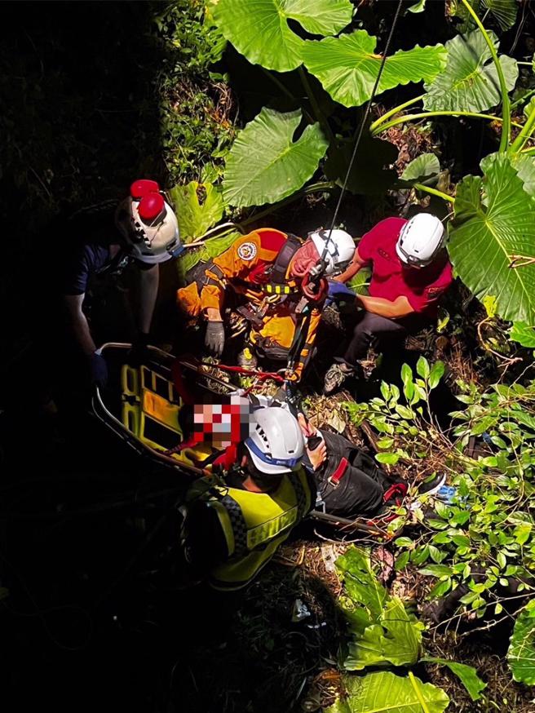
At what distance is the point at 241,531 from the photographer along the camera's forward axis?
7.00ft

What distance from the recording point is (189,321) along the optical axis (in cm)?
314

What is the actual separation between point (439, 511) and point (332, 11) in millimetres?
2189

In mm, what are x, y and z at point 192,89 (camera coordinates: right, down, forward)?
(-404, -1432, 3697)

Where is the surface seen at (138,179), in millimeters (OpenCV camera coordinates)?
(-653, -896, 3482)

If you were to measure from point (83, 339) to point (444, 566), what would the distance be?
1.48m

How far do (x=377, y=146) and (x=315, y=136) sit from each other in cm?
34

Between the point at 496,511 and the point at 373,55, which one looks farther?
the point at 373,55

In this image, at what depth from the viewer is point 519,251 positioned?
2.80 meters

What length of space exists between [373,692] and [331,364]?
159 centimetres

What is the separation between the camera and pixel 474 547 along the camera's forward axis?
245cm

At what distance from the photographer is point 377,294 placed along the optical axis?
3.34m

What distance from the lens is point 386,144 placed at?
3318 mm

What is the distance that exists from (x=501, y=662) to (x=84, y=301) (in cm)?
288

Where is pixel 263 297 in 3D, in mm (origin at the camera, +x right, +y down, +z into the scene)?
(-20, -261, 3047)

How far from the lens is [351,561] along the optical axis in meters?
3.25

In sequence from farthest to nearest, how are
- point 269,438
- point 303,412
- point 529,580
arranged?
1. point 303,412
2. point 529,580
3. point 269,438

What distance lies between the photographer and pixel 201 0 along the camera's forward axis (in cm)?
365

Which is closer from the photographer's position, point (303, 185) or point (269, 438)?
point (269, 438)

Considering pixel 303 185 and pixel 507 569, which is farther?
pixel 303 185

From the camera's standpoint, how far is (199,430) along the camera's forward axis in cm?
237

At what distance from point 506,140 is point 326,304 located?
127 cm

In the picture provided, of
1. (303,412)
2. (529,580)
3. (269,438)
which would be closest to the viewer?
(269,438)
